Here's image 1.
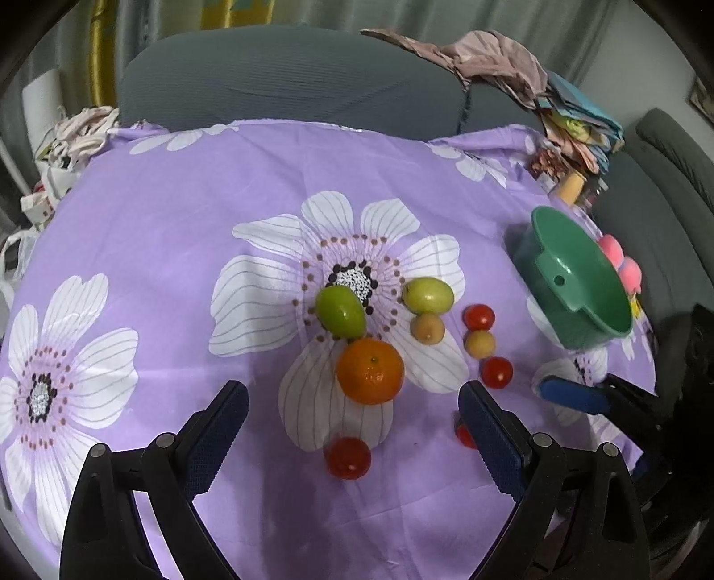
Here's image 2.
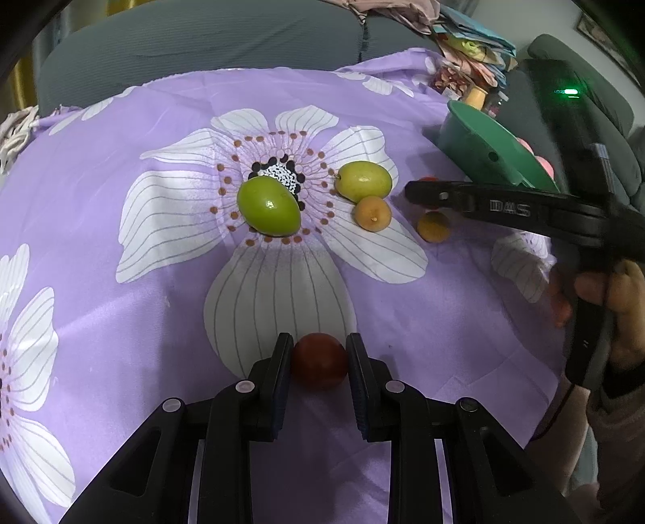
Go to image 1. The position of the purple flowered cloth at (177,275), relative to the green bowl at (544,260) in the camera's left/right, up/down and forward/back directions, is 34.4 centimetres to the left, 1.8 centimetres down and 2.3 centimetres back.
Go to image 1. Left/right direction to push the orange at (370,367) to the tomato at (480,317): right.
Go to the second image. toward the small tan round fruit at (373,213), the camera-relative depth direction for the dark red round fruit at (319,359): farther
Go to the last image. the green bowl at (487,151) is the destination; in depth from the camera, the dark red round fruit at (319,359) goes farther
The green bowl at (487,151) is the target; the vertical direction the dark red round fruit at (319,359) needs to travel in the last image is up.
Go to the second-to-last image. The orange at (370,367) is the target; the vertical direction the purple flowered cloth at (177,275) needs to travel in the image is down.
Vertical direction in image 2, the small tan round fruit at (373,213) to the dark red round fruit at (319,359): down.
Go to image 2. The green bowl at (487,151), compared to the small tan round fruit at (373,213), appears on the right side in the image.
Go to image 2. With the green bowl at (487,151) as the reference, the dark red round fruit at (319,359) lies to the left in the picture.
